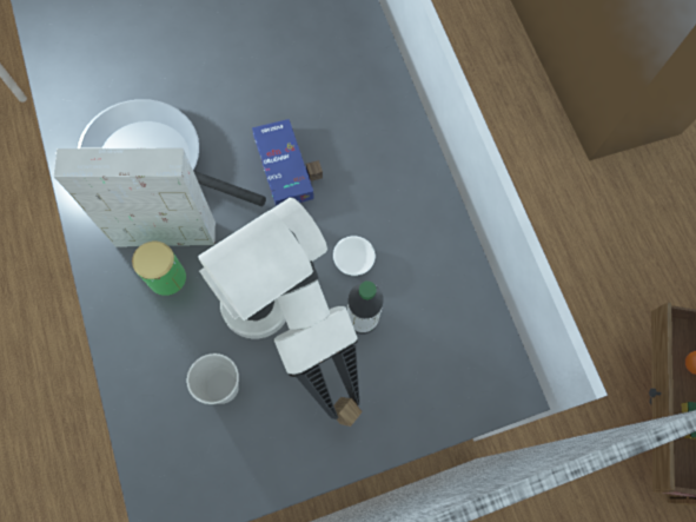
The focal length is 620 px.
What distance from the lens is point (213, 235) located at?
1288mm

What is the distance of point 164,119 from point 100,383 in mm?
571

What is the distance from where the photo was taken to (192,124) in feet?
4.572

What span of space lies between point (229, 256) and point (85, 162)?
1.286 feet

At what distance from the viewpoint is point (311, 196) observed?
4.333ft

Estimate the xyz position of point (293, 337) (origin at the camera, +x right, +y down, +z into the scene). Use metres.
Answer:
(-0.082, 0.118, 0.949)

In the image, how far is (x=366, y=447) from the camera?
3.799 feet

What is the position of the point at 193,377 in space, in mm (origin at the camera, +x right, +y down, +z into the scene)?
(-277, 211, 1124)

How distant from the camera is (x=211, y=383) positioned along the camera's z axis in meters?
1.191

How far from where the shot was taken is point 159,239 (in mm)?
1261

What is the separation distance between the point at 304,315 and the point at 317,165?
0.475m

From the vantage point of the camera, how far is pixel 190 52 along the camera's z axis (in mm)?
1459

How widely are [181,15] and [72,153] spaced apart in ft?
2.012

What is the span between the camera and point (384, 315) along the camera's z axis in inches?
49.25

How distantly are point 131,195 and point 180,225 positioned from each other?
139 mm

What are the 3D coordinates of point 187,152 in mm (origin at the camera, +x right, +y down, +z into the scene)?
(-341, -230, 1364)

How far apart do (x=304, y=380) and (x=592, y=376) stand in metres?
0.503

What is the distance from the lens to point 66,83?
142.0 cm
